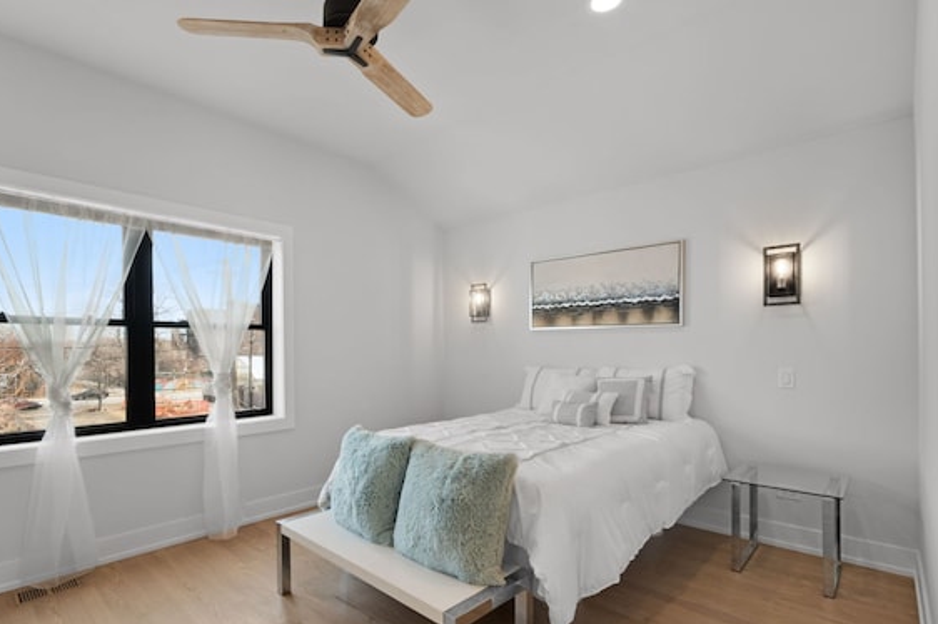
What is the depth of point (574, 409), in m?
3.241
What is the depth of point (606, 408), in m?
3.246
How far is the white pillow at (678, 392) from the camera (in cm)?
339.5
